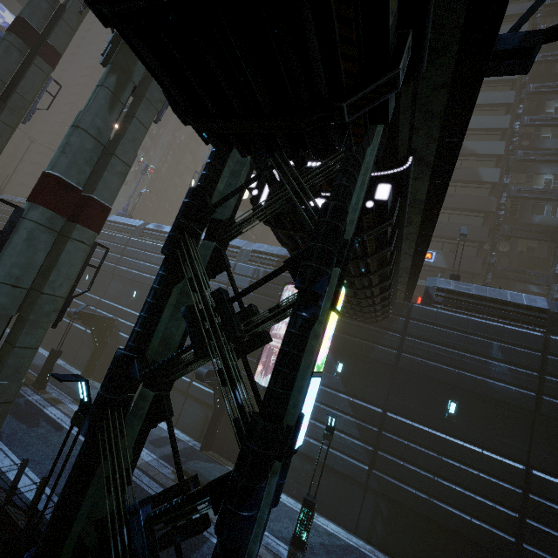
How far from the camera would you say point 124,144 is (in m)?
10.5

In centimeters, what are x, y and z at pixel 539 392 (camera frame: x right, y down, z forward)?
(1201, 525, 1288)

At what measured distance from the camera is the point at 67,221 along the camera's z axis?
32.3ft

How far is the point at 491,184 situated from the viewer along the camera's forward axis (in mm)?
25703

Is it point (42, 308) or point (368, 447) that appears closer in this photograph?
point (42, 308)

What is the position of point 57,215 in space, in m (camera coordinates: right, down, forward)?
(-7.19, -2.05, 9.07)

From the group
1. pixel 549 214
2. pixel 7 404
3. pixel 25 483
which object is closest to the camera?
pixel 7 404

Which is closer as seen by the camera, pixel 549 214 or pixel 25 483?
pixel 25 483

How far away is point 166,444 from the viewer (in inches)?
631

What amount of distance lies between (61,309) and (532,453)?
66.5ft

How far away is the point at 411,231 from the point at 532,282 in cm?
2220

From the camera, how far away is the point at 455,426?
44.4 feet

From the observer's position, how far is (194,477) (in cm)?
464

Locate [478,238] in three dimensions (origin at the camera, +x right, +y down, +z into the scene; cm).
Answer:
(1745, -355, 2444)

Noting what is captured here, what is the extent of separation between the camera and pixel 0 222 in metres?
35.0

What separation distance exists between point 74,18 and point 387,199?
76.5ft

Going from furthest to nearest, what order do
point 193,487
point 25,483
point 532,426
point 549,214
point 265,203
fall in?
point 549,214, point 532,426, point 25,483, point 265,203, point 193,487

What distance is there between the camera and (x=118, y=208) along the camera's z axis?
167 feet

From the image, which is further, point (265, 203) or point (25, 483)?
point (25, 483)

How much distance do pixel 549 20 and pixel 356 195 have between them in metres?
49.1

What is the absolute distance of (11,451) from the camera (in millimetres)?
11297

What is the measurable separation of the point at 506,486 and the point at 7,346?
20081mm

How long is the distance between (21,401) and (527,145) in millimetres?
46067
